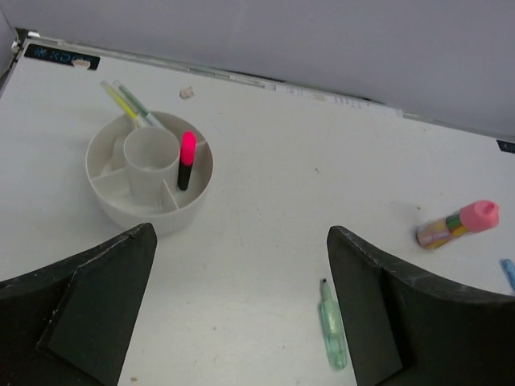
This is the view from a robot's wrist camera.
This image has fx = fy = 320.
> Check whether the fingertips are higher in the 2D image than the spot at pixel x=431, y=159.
no
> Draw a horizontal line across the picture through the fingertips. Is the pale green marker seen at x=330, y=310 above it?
no
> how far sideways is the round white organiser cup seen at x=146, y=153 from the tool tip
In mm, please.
left 131
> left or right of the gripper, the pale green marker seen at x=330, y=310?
right
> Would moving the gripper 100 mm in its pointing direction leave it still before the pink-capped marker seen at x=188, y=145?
yes
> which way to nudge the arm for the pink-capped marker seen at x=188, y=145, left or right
left
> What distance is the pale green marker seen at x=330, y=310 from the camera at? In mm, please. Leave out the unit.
439
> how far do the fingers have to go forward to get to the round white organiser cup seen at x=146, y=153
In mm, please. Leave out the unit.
215
